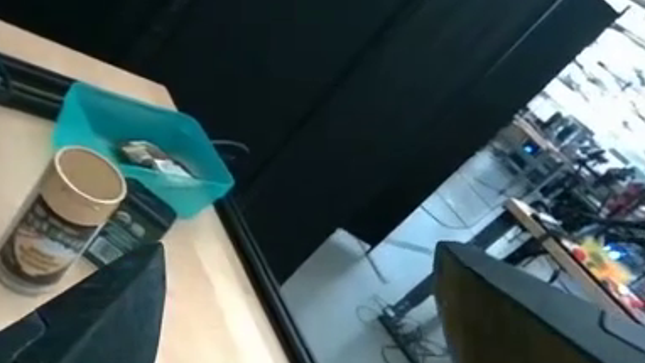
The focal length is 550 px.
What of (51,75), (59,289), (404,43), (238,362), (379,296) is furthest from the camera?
(379,296)

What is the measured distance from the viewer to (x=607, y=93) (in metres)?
4.020

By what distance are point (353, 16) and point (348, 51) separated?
0.342 ft

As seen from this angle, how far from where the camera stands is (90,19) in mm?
1246

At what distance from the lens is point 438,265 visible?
105 mm

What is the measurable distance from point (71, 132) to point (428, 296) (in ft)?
8.584

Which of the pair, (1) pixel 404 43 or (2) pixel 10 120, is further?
(1) pixel 404 43

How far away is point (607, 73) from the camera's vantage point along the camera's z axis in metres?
4.021

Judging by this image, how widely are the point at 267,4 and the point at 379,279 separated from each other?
2054 millimetres

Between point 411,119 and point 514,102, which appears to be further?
point 514,102

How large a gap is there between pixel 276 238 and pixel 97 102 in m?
1.446

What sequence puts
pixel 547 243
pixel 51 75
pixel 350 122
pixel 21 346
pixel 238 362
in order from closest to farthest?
pixel 21 346 < pixel 238 362 < pixel 51 75 < pixel 350 122 < pixel 547 243

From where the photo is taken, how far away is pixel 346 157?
182.5cm

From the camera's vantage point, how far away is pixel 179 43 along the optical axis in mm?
1306

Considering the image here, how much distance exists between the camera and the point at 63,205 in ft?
1.168

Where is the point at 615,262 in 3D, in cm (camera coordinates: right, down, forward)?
(138.9, 38.7, 284.3)

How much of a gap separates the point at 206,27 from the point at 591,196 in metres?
3.366

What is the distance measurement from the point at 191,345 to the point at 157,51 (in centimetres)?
97.8

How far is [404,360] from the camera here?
2601 mm

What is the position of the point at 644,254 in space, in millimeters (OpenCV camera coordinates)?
(1686, 383, 3160)

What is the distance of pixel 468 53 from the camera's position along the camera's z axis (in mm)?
1725

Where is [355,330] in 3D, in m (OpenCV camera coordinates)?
(0.137, 0.664, 2.504)

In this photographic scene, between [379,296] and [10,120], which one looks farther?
[379,296]
